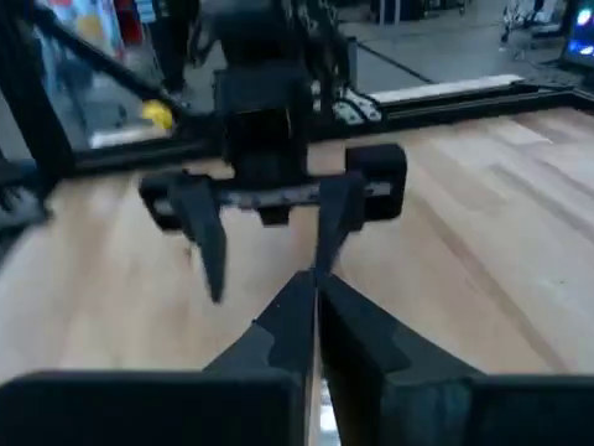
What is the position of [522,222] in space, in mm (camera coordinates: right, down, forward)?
(200, -1, 365)

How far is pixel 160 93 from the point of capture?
496 millimetres

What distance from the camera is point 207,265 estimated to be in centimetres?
24.7

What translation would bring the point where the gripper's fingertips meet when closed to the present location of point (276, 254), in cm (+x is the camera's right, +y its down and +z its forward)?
(-2.4, 1.0, 24.5)

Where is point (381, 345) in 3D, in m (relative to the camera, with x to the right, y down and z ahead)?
(0.014, 0.020, 0.067)

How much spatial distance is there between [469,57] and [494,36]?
81.0 cm

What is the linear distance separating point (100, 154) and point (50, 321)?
301 millimetres

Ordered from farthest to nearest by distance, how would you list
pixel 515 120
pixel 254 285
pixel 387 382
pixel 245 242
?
1. pixel 515 120
2. pixel 245 242
3. pixel 254 285
4. pixel 387 382

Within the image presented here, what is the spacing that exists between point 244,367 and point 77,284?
0.34 metres

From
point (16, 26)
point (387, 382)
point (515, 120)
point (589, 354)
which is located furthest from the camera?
point (515, 120)

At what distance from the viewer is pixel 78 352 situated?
27.7cm

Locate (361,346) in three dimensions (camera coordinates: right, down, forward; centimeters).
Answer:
(1.1, 2.1, 6.8)

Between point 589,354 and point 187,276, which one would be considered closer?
point 589,354

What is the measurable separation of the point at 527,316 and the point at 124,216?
0.39 metres

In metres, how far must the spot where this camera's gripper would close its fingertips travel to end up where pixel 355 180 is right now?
0.17

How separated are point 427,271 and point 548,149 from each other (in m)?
0.28

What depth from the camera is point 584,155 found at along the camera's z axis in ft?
1.51

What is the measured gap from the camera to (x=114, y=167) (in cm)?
52.5

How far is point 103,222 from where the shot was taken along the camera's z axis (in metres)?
0.43

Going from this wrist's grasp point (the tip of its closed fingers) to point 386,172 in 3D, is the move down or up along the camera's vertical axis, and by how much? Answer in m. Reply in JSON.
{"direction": "up", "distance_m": 0.052}

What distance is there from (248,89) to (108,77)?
309 millimetres

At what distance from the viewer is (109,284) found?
0.34 meters

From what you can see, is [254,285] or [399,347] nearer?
[399,347]

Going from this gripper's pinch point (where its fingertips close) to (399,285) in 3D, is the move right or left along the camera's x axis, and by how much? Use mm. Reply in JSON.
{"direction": "right", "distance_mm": 72}

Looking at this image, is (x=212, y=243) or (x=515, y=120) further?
(x=515, y=120)

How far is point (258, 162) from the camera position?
0.952 feet

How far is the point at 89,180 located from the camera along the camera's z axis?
0.52m
